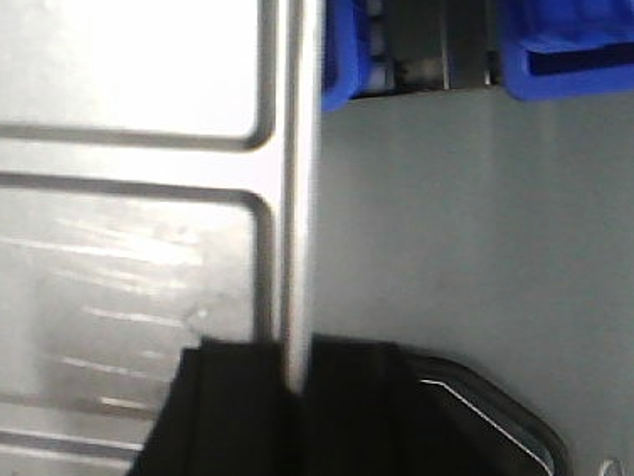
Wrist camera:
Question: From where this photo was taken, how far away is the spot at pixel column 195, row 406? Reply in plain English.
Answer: I'd estimate 102 mm.

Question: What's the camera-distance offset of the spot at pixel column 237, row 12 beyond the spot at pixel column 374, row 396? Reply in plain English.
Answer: That's about 27 mm.

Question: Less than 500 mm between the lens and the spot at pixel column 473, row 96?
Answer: No.

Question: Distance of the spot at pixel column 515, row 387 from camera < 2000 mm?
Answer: Yes.

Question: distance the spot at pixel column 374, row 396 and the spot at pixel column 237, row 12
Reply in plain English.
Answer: Somewhere around 65 mm.

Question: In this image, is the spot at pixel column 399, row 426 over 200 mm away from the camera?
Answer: No.

